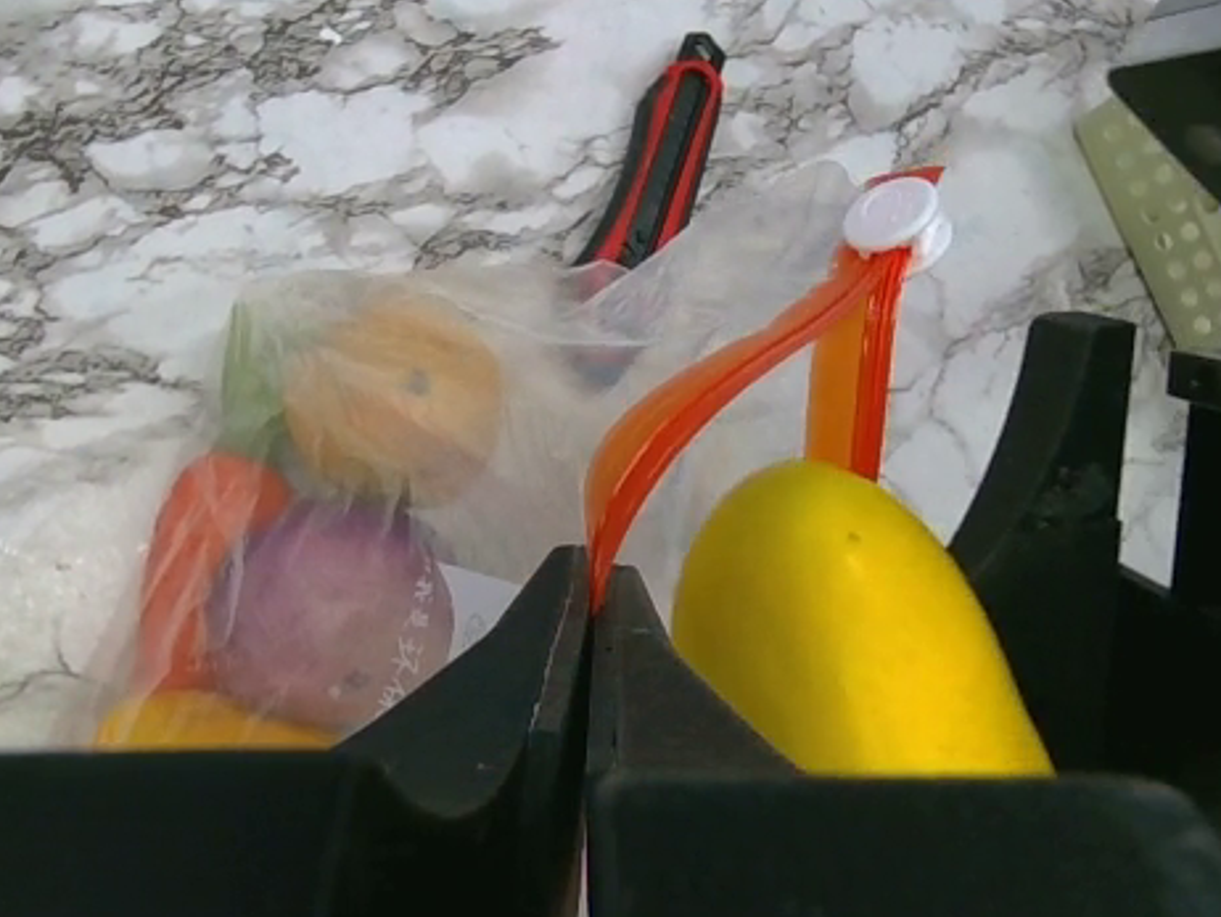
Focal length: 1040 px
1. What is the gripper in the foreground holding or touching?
The orange edge strip of a clear bag
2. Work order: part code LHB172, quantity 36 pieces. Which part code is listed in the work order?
The part code listed is LHB172.
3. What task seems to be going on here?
A clear bag of fruit and vegetables seems to be being opened or closed.
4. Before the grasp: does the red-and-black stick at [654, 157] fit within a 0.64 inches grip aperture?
No
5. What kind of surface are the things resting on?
A white marble-patterned surface with grey veins
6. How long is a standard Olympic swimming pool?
A standard Olympic swimming pool is 50 metres long.
